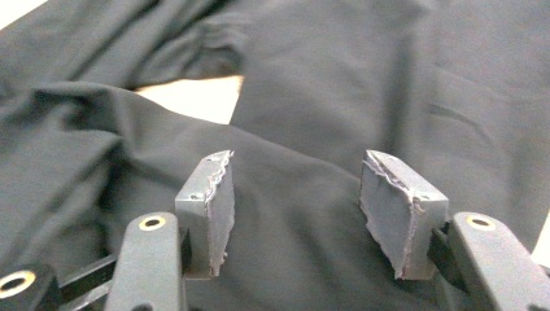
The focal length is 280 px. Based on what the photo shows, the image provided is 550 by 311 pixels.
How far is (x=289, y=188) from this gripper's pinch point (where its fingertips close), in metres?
0.050

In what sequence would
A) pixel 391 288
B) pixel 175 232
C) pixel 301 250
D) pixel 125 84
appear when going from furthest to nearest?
pixel 125 84 > pixel 301 250 > pixel 391 288 > pixel 175 232

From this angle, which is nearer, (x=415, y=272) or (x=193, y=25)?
(x=415, y=272)

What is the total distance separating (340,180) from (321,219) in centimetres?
2.9

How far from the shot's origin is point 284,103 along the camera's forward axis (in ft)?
0.612

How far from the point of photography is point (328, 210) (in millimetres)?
146

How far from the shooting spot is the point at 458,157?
0.508ft

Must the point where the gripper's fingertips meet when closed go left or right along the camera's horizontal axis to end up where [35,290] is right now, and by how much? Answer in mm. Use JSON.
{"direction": "left", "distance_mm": 52}

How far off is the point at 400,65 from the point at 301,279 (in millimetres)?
138

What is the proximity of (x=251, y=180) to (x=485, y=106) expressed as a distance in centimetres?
13.9

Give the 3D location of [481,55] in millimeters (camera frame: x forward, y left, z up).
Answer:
(175, -130, 63)

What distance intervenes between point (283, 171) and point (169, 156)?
0.237 ft

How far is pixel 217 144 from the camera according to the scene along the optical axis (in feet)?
0.583

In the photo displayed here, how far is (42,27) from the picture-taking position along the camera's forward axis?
0.228 m

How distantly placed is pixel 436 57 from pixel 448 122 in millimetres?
43

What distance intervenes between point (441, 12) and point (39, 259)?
0.274 metres

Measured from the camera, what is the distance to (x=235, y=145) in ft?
0.580

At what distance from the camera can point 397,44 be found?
0.183 m

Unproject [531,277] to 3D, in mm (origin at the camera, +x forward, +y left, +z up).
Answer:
(48, -44, -21)

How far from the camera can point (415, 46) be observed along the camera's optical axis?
0.176 metres

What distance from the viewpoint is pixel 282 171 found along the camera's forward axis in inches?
6.54

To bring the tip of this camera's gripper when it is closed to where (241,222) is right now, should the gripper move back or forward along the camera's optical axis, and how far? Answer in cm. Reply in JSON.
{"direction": "forward", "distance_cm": 3.7}

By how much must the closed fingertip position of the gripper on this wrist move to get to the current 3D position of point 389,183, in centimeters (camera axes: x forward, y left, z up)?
(-2.7, -2.6, 0.0)

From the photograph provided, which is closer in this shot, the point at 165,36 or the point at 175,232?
the point at 175,232

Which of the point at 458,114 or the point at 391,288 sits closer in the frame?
the point at 391,288

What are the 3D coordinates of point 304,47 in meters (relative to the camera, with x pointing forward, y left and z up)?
(0.192, -0.021, 0.075)

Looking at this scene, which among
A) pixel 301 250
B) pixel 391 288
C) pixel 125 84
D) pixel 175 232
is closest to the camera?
pixel 175 232
